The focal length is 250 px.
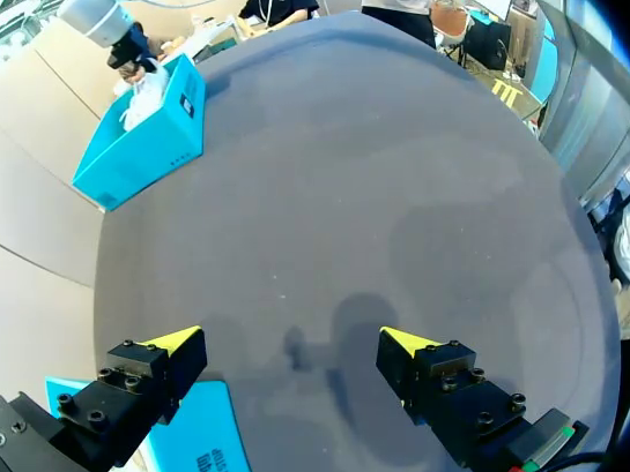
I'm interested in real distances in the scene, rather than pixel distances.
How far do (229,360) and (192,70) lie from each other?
702 mm

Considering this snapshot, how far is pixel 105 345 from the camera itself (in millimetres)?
304

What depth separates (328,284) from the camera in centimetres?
28.2

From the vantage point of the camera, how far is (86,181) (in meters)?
0.343

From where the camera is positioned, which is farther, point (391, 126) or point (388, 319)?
point (391, 126)

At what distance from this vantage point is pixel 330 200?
1.079 ft

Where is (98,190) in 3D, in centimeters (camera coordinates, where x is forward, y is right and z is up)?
(38.2, -48.1, 10.5)

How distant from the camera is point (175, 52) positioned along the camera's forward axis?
1199 millimetres

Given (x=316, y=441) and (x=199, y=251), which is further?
(x=199, y=251)

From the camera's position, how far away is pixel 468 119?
1.125 feet

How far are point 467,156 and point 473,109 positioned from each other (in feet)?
0.473

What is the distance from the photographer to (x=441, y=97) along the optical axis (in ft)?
1.235

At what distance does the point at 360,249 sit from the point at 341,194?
84 mm

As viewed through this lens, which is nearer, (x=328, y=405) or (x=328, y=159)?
(x=328, y=405)

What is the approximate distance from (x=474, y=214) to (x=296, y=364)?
0.962 ft

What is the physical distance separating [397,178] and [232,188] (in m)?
0.253

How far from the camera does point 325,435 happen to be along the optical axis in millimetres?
207

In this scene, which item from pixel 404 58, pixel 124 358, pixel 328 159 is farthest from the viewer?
pixel 404 58

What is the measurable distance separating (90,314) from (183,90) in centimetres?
143.5

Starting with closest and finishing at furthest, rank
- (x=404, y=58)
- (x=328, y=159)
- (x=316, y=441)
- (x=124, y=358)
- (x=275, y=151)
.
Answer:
(x=124, y=358) → (x=316, y=441) → (x=328, y=159) → (x=275, y=151) → (x=404, y=58)

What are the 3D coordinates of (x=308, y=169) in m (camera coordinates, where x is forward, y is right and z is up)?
(0.359, -0.009, 0.101)

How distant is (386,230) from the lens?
0.295 metres

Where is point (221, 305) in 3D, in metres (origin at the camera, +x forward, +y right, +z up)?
(0.297, -0.122, -0.092)
